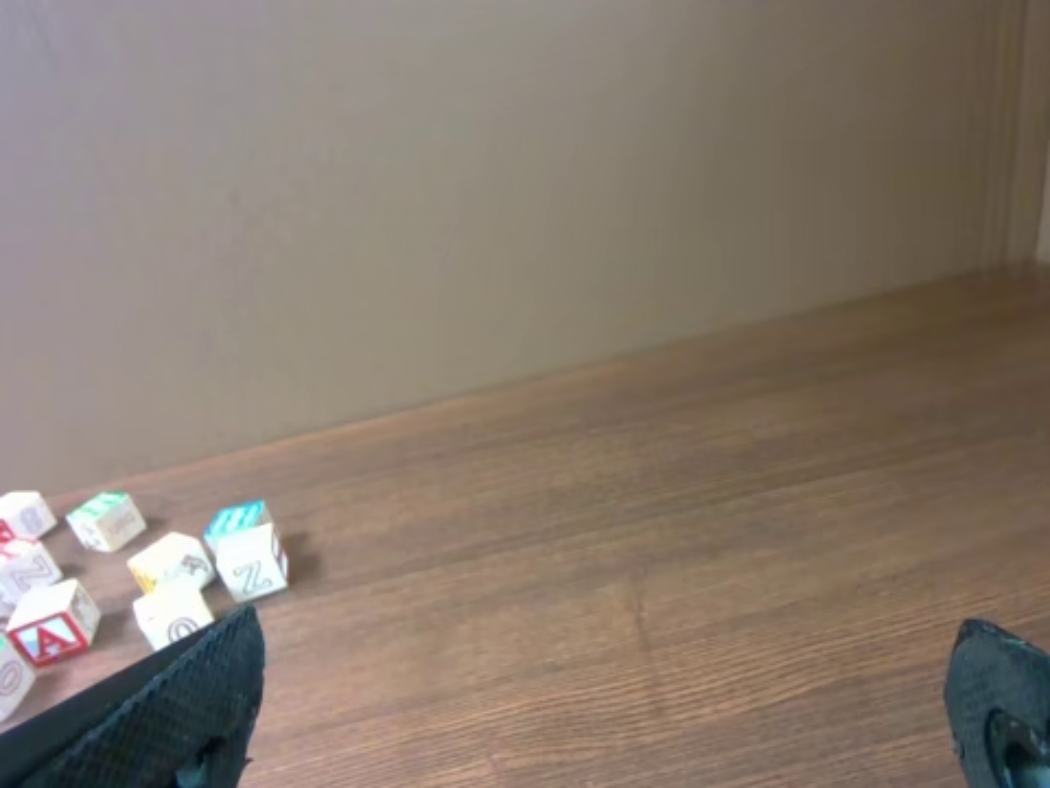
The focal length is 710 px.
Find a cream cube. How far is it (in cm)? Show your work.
Position in the image: (103, 522)
Edge pixels: (91, 499), (122, 543)
Span in pixels = √((122 - 91)² + (543 - 499)²) = 54 px
Physical span ≈ 3.8 cm
Distance = focal length · physical span / span in pixels = 710 · 3.8 / 54 = 50.0 cm
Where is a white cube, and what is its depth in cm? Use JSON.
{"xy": [16, 517], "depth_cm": 51.5}
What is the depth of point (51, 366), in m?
0.554
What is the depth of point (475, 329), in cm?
61.6
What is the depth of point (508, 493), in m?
0.473
